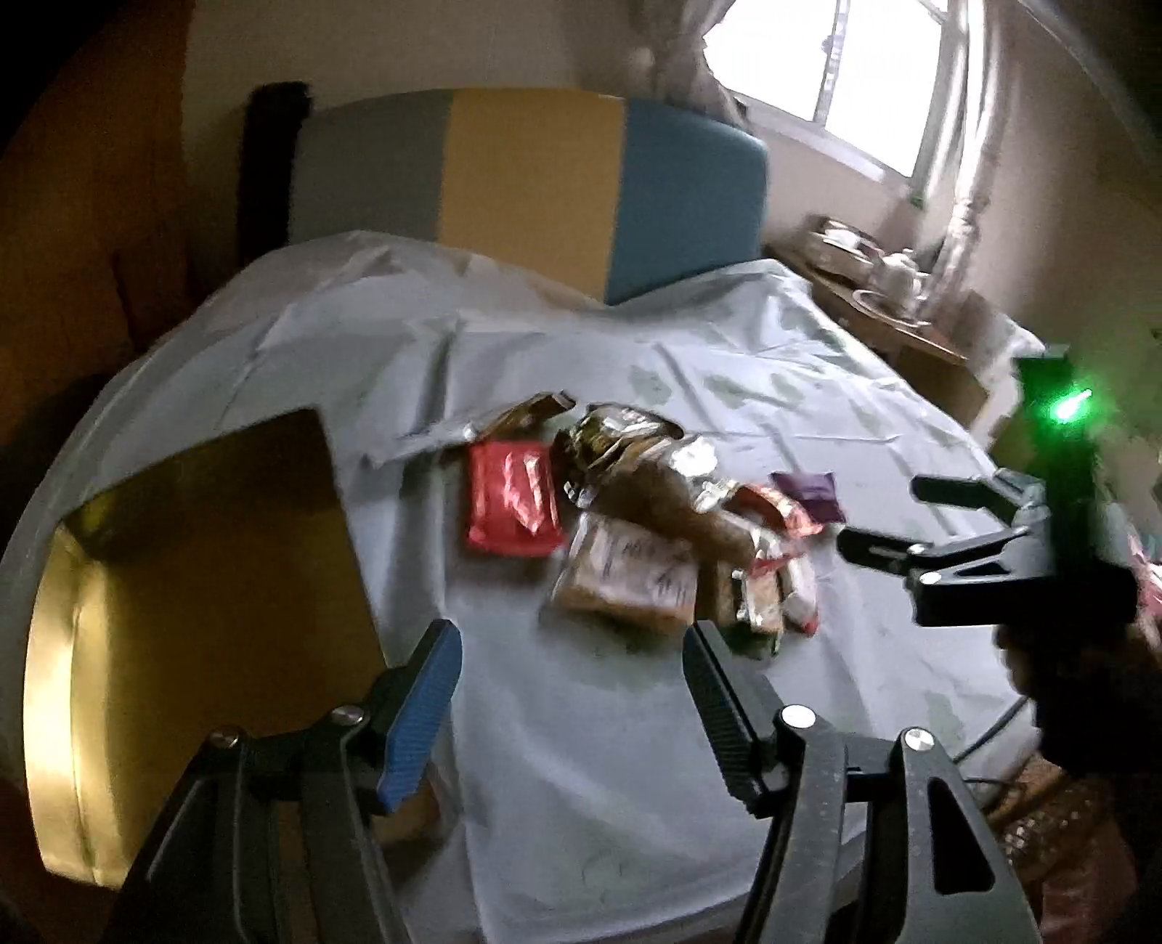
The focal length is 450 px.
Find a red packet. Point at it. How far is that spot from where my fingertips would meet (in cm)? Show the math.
Where the fingertips would meet: at (569, 622), depth ~ 13.1 cm
Red packet: at (514, 519), depth ~ 27.7 cm
Forward = object depth - fingertip depth = 27.7 - 13.1 = 14.6 cm
Right of the fingertips ~ -3.5 cm
Down from the fingertips ~ -2.7 cm
Straight-line distance = sqrt(forward**2 + right**2 + down**2) = sqrt(14.6**2 + (-3.5)**2 + (-2.7)**2) = 15.3 cm
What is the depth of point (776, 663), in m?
0.250
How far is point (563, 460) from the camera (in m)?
0.315
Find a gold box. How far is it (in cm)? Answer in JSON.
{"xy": [200, 597], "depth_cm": 21.3}
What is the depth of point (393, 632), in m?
0.232
